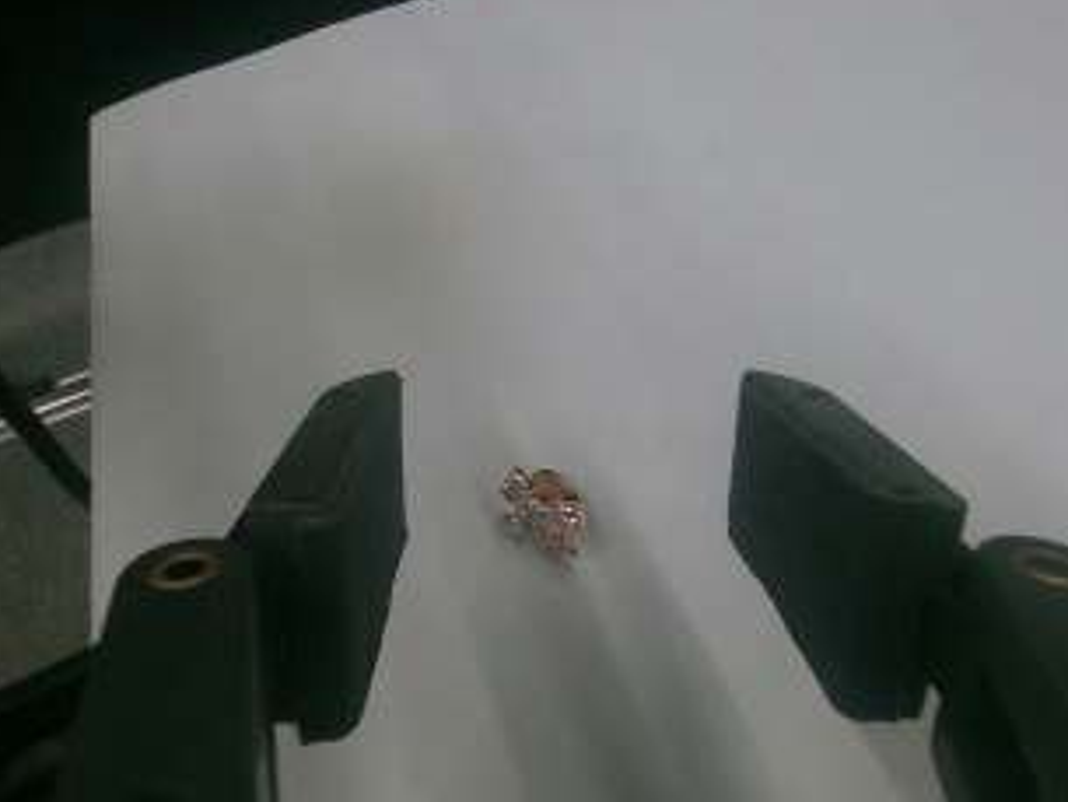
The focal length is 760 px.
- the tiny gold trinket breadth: 17 mm.
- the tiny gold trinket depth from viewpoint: 135 mm.
